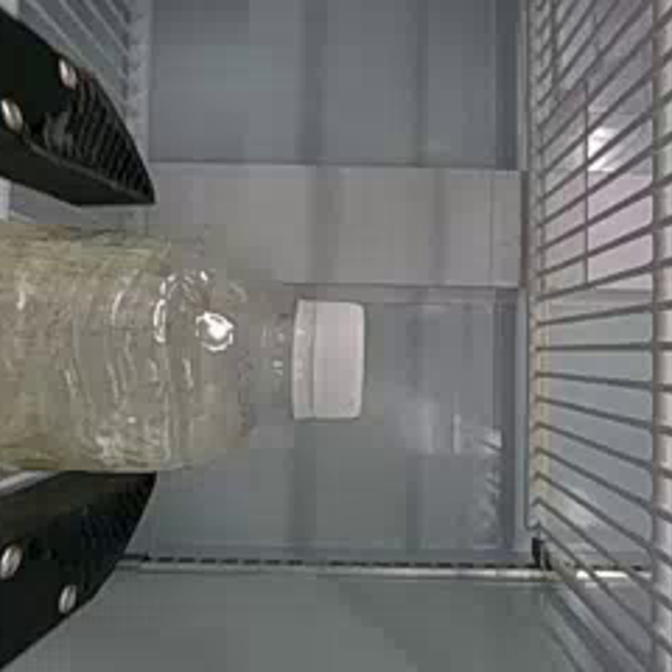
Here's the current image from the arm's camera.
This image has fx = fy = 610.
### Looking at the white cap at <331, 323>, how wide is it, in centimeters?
About 1.8 centimeters

